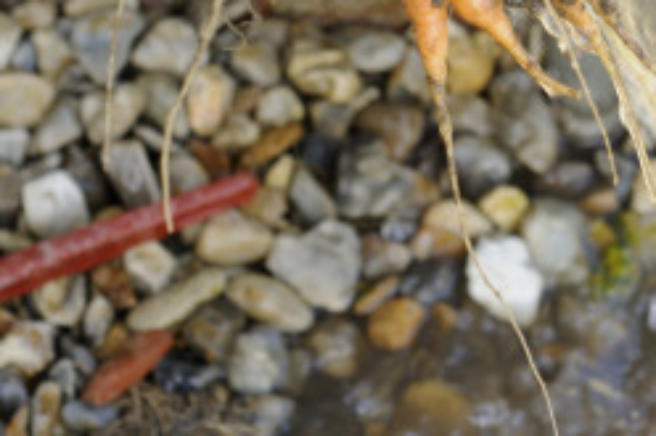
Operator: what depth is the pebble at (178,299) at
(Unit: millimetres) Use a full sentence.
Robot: The z-distance from the camera to the pebble at (178,299) is 868 millimetres.
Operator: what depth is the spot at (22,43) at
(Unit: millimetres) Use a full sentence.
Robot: The z-distance from the camera to the spot at (22,43) is 941 millimetres.
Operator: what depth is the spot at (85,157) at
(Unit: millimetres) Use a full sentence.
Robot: The z-distance from the camera to the spot at (85,157) is 904 millimetres.
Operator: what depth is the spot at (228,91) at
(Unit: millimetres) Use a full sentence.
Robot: The z-distance from the camera to the spot at (228,91) is 930 millimetres.
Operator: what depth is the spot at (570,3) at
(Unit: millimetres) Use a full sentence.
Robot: The z-distance from the camera to the spot at (570,3) is 771 millimetres.
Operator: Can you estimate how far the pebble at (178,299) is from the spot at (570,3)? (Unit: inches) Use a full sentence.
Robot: The distance of the spot at (570,3) from the pebble at (178,299) is about 8.4 inches.
